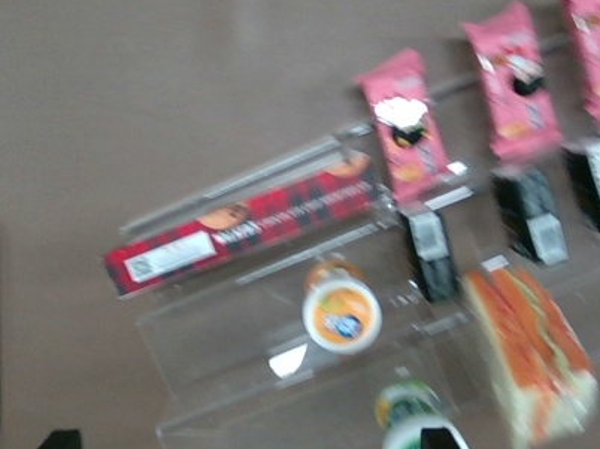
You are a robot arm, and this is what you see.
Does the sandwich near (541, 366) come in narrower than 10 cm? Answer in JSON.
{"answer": true}

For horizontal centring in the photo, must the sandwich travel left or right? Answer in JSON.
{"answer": "left"}

